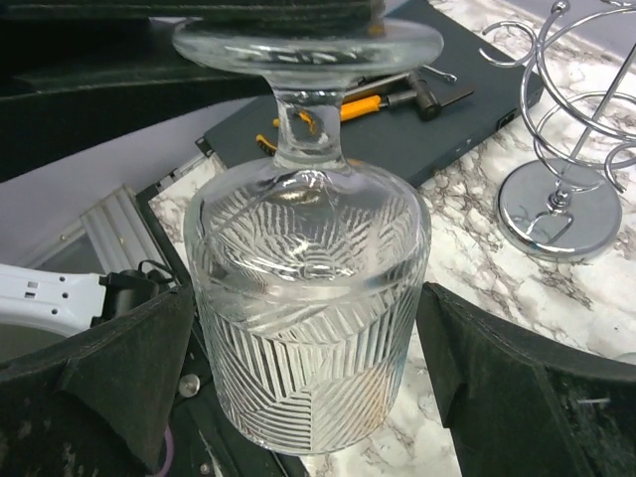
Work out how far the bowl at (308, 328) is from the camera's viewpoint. 3.4 in
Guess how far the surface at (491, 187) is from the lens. 21.4 in
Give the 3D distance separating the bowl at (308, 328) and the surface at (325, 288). 0.5 in
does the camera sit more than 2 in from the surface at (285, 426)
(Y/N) Y
